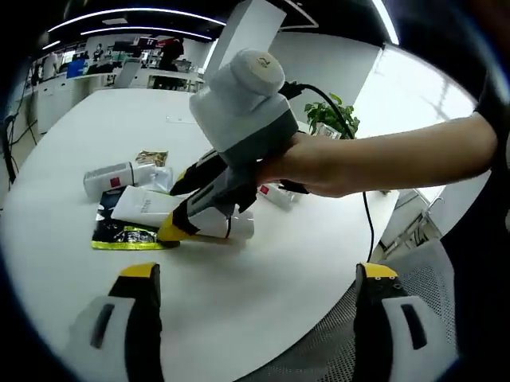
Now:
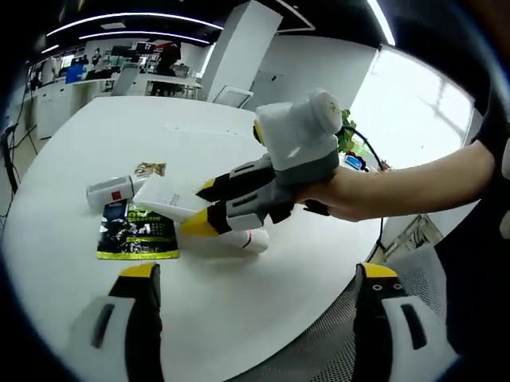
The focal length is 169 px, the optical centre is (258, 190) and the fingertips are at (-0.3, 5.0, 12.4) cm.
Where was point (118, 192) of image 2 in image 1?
[117, 178]
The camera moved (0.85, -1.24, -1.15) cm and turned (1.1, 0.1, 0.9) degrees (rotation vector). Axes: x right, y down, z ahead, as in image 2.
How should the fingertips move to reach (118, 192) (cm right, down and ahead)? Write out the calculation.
In image 1: (117, 178)
Lens distortion: too large to triangulate
Depth by eye ~ 18.8 cm
Right of the camera ~ -21.1 cm
Down from the camera ~ 0.2 cm
From the fingertips = (right, down, depth) - fingertips = (-21.1, 0.2, 18.8) - (-0.3, 5.0, 12.4) = (-20.8, -4.8, 6.4) cm
Is that point where the fingertips would close? no
